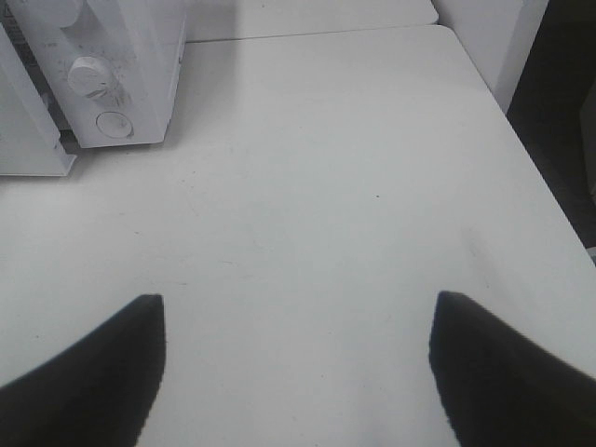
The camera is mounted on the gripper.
fingertip distance (the microwave seen at (113, 65)) = 41 cm
